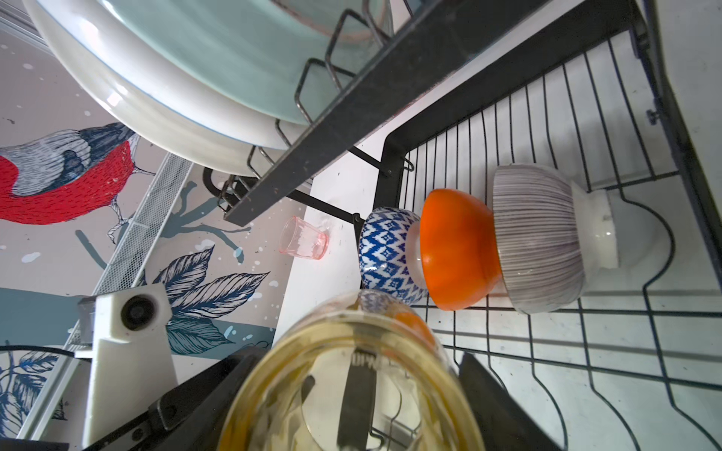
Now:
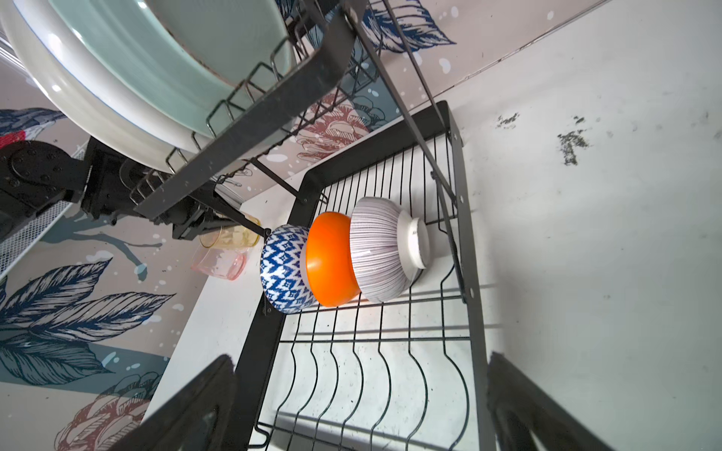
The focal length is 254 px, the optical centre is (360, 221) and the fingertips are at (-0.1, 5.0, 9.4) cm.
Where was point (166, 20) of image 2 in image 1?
out of view
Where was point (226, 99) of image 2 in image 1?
[321, 58]
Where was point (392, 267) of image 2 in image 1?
[571, 274]
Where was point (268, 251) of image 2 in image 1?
[366, 246]
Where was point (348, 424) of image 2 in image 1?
out of view
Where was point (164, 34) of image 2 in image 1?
out of view
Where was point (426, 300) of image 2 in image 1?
[614, 311]
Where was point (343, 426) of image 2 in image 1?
out of view
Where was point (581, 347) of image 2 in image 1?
out of view
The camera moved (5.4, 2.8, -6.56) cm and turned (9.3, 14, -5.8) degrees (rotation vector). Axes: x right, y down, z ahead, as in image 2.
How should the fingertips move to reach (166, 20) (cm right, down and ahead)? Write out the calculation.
In image 1: out of view, so can't triangulate
Estimated depth: about 15.4 cm
Right of the camera: about -11.9 cm
Down from the camera: about -11.5 cm
From the fingertips = (right, down, depth) - fingertips = (-11.9, -11.5, 15.4) - (-0.1, 5.0, 9.4) = (-11.8, -16.5, 6.0) cm
Between the fingers? no
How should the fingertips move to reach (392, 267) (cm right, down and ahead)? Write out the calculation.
In image 1: (571, 274)
Lens distortion: small
Without the rotation = (571, 274) rotated by (-9.3, -14, 5.8) degrees = (482, 324)
Disparity in x = 482 - 392 = 90 px
Pixels from centre = 482 - 360 = 122 px
Depth = (focal length * move right - pixels from centre * move ahead) / disparity = (254 * 5.4 - 122 * (-6.56)) / 90 = (1371.6 - (-800.32)) / 90 = 2171.92 / 90 = 24.1 cm
Right of the camera: about 3.1 cm
Down from the camera: about 4.0 cm
From the fingertips = (right, down, depth) - fingertips = (3.1, 4.0, 24.1) - (-0.1, 5.0, 9.4) = (3.2, -1.0, 14.7) cm
Between the fingers? no
